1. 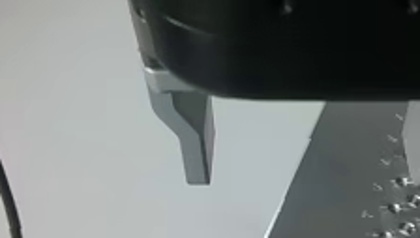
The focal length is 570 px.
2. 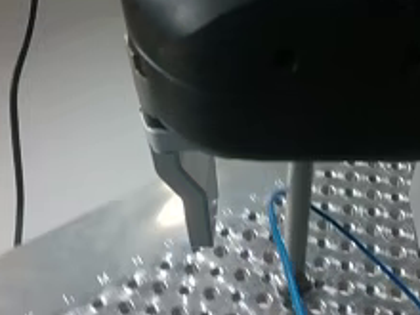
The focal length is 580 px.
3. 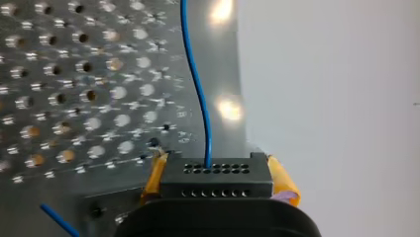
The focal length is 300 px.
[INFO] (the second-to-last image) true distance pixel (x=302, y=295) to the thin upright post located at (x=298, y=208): 6.3 centimeters.
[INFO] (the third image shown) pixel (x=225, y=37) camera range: 22.8 centimeters.
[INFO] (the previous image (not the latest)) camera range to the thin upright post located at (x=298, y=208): 26.0 centimeters.
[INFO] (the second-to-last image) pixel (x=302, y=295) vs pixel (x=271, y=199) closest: Pixel (x=302, y=295).
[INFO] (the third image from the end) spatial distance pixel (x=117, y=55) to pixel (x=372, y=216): 21.0 centimeters.
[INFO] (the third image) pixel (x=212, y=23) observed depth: 22.5 centimeters.
